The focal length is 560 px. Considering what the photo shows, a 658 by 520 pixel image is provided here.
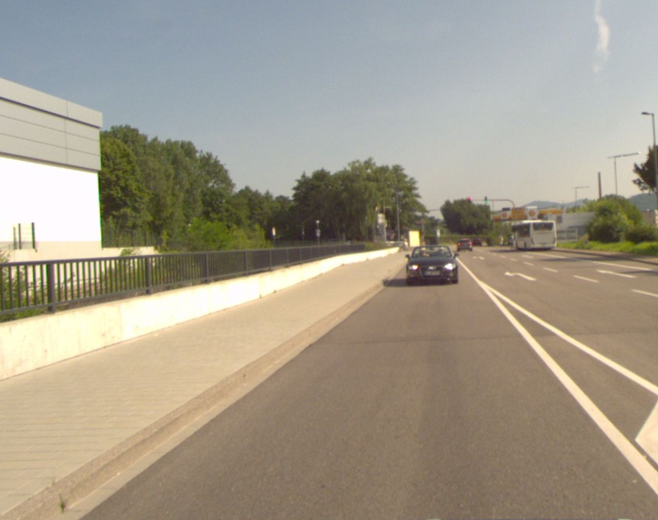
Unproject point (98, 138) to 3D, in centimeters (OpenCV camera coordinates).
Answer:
(-1098, -614, 3075)

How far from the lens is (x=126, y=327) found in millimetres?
9625

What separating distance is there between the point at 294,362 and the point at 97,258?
2476 centimetres

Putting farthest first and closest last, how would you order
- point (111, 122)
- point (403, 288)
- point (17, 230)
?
point (111, 122) > point (17, 230) > point (403, 288)

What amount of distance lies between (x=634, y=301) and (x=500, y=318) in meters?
4.08

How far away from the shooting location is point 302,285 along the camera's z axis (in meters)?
20.7

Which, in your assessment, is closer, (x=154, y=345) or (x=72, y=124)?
(x=154, y=345)

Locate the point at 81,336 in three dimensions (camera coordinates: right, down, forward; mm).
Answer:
(-3238, 1023, 8602)

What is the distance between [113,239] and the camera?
33.2 metres

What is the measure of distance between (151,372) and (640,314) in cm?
891

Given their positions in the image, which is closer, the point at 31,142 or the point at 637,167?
the point at 31,142

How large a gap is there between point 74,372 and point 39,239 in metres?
20.9

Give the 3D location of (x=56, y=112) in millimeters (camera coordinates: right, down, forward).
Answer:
(-11679, -6648, 27874)

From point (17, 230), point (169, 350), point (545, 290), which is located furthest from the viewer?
point (17, 230)

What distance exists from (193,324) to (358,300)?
4575 millimetres

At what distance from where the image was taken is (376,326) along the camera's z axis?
11.2m

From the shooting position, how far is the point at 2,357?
7261 millimetres

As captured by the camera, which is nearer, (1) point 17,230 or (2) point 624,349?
(2) point 624,349

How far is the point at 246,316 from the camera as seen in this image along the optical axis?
13015 millimetres

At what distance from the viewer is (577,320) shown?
10.3m

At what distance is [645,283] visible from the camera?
16.9 metres

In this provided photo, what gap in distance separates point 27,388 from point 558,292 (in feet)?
42.6

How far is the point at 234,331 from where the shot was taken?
1078 cm
